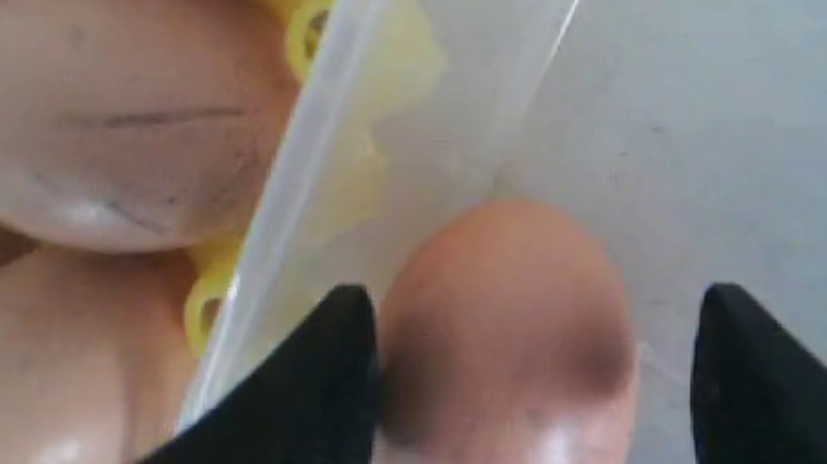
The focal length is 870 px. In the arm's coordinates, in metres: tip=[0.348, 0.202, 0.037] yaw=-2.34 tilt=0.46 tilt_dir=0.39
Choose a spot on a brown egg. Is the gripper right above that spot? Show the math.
Brown egg: pixel (137, 89)
Going straight down, the gripper lands at: (539, 349)
Gap right in the image ≈ -0.048 m
Gap up in the image ≈ 0.034 m
Image right, in the arm's axes = (cos(yaw), sin(yaw)) = (cos(-2.34), sin(-2.34)) = (-0.696, -0.718)
Image up, in the arm's axes = (-sin(yaw), cos(yaw)) = (0.718, -0.696)
Move = gap right · image right + gap up · image up = -0.048 · (-0.696, -0.718) + 0.034 · (0.718, -0.696) = (0.058, 0.011) m
New position = tip + move = (0.348, 0.202) + (0.058, 0.011) = (0.406, 0.213) m
Length of the move = √(0.058² + 0.011²) = 0.059 m
Lined up (within 0.02 m)? 0.059 ≥ 0.02, so no
